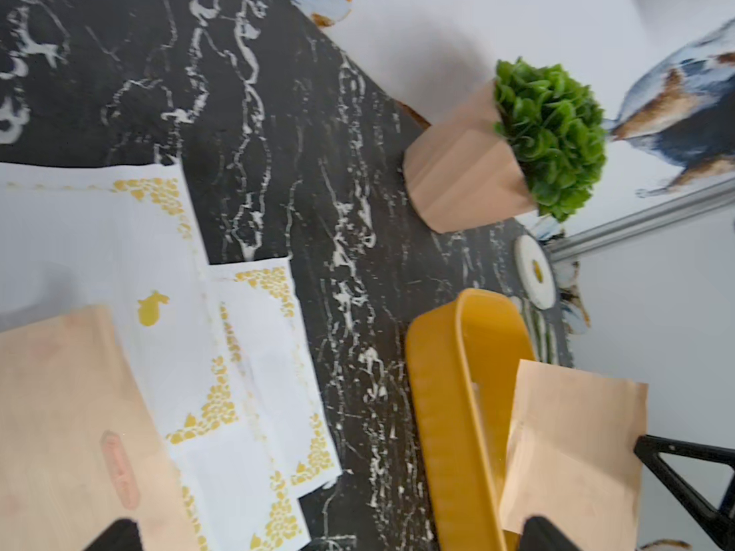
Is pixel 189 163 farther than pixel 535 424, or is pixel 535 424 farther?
pixel 535 424

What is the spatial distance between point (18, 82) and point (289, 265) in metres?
0.176

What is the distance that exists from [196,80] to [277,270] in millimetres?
139

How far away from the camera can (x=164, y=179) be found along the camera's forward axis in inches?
9.45

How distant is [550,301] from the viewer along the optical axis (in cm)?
76.5

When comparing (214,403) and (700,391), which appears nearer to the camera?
(214,403)

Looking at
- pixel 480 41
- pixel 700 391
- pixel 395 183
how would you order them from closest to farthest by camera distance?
pixel 395 183 < pixel 480 41 < pixel 700 391

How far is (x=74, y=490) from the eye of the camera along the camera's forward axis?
0.583ft

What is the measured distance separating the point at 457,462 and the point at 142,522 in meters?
0.236

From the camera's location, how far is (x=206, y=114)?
0.308m

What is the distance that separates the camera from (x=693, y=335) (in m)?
0.760

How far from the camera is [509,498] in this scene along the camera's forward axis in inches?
14.85

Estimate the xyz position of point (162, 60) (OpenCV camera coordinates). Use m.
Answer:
(-0.138, -0.134, 0.292)

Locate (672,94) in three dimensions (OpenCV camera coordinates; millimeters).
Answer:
(391, -218, 617)

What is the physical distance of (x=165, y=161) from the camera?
0.272 m

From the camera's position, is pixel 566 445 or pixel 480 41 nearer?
pixel 566 445

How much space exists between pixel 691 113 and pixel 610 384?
45.7 centimetres

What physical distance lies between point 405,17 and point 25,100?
1.283ft

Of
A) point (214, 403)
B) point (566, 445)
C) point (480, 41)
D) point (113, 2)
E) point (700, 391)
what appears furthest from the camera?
point (700, 391)

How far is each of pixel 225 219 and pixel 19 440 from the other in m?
0.167

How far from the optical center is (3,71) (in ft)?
0.696

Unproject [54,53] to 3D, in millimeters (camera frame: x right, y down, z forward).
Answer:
(-173, -114, 236)

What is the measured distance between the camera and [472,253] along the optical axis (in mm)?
600
